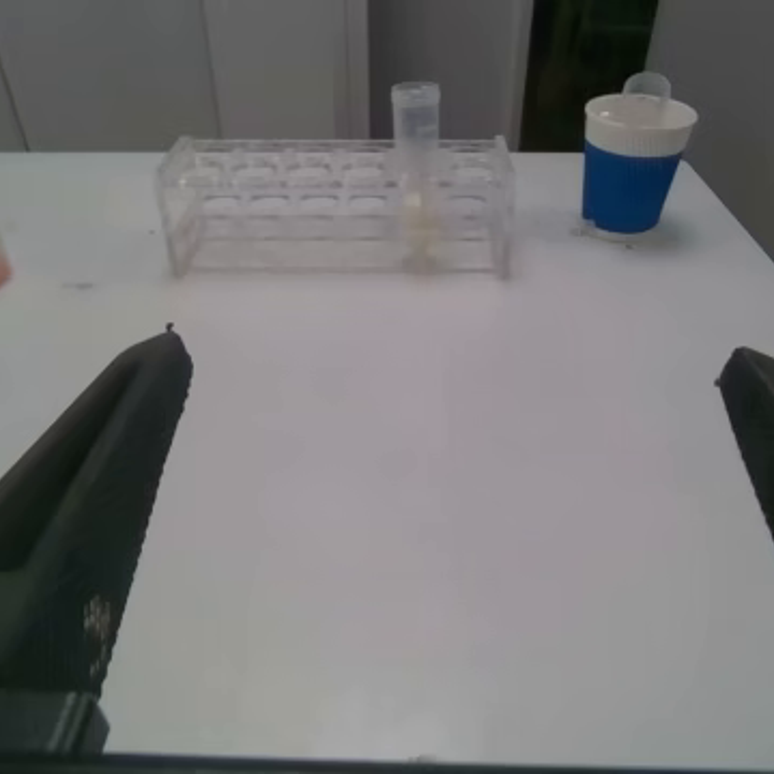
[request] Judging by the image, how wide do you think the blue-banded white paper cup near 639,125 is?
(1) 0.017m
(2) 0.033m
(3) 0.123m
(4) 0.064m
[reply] (4) 0.064m
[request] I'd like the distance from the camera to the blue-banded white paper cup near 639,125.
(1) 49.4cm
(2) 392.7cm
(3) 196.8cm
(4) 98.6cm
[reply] (1) 49.4cm
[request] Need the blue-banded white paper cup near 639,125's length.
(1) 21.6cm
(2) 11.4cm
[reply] (2) 11.4cm
